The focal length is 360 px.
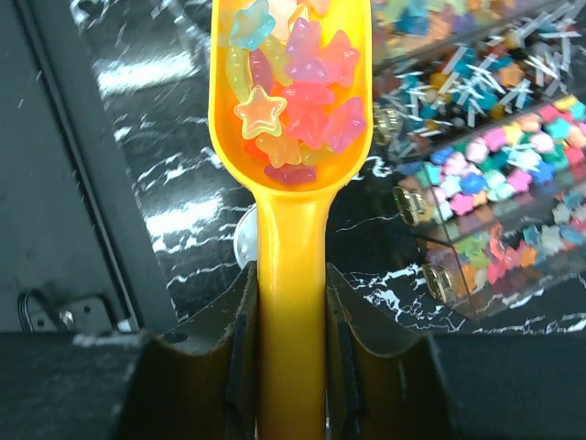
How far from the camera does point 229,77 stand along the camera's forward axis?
0.422ft

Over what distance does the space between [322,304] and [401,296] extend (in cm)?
28.2

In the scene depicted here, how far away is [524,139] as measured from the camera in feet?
1.160

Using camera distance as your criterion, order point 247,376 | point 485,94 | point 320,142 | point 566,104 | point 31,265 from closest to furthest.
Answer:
point 247,376 → point 320,142 → point 31,265 → point 485,94 → point 566,104

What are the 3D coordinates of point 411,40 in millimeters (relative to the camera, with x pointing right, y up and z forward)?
(105, 167, 325)

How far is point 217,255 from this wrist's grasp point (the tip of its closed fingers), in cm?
20.6

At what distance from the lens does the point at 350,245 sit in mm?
360

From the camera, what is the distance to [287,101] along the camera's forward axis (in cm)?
12.7

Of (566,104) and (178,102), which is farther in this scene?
(566,104)

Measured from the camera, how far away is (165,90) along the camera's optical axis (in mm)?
320

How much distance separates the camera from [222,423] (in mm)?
66

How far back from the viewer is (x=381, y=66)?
30.6 centimetres

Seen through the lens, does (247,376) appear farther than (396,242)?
No

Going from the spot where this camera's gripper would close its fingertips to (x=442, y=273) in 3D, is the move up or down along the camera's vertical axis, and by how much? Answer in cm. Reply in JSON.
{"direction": "down", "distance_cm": 2.7}

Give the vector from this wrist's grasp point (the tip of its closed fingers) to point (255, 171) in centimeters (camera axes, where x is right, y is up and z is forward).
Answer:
(-1.3, 3.7, -2.5)

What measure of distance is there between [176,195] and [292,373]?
0.255m

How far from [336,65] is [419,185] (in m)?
0.232

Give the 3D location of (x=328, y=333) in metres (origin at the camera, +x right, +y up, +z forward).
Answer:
(0.009, -0.032, 0.105)

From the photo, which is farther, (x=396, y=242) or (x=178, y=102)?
(x=396, y=242)

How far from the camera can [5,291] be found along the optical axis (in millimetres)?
310

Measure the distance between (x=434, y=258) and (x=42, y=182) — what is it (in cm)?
36.1

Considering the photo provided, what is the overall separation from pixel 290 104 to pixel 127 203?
0.253 metres

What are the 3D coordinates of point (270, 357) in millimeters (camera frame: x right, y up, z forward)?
(-8, -42, 112)

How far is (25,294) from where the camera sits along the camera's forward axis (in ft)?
1.021

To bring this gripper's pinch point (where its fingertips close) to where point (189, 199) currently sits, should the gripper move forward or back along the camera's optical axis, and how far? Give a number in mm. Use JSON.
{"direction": "forward", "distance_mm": 183}

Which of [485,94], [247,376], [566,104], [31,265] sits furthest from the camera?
[566,104]

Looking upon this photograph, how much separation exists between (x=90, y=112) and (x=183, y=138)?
0.274 ft
